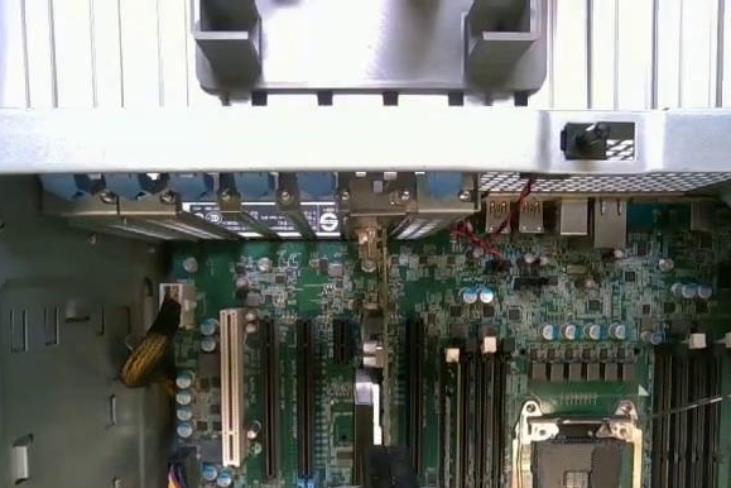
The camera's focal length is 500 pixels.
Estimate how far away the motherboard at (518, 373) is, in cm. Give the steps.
True span ≈ 31.8 cm
Endpoints: (174, 353), (725, 386)
Span in pixels = √((725 - 174)² + (386 - 353)²) = 552 px
Distance = focal length · true span / span in pixels = 500 · 31.8 / 552 = 28.8 cm
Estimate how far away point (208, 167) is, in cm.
12.7
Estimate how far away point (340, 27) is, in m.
0.287
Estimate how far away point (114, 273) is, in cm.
22.6
